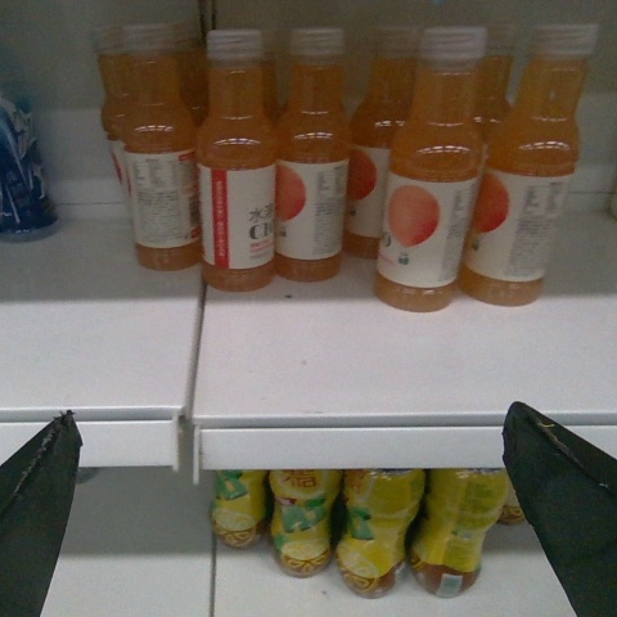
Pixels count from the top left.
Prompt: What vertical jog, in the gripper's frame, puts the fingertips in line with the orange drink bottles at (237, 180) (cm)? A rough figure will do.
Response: 3 cm down.

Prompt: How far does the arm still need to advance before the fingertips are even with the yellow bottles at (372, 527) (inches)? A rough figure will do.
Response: Around 9 in.

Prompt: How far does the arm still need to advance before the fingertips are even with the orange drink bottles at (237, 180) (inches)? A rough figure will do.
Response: Around 12 in.

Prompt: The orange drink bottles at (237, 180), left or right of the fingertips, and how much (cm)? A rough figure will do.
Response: 1 cm to the left.

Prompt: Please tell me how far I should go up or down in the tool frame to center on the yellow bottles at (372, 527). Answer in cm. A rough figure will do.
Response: 31 cm down.

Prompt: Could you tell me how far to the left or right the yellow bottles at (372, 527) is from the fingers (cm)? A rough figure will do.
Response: 11 cm to the right.

